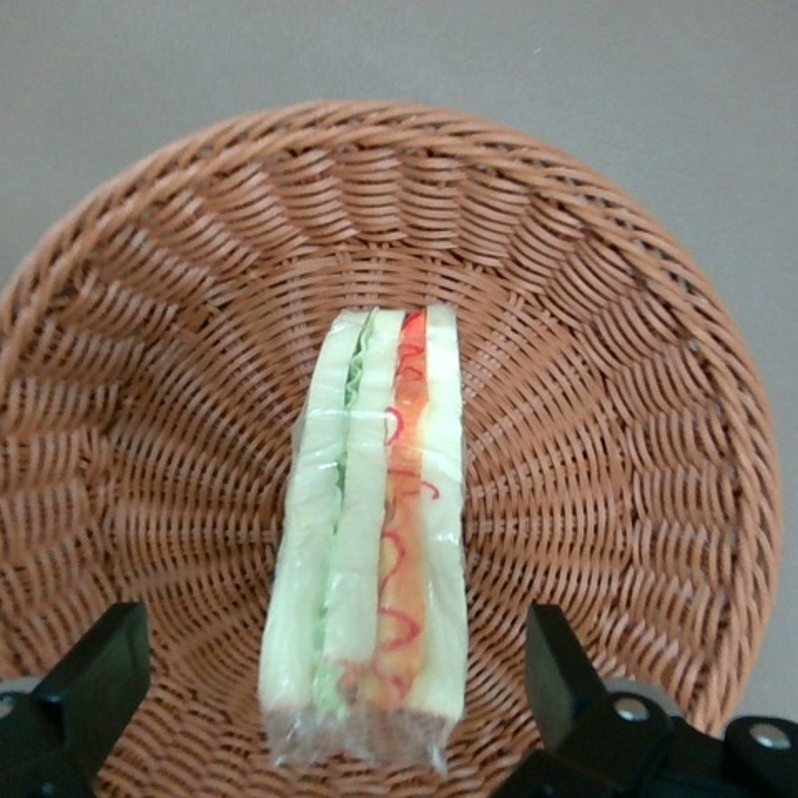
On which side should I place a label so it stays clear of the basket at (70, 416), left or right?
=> Right
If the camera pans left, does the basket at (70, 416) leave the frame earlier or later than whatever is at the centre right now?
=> Later
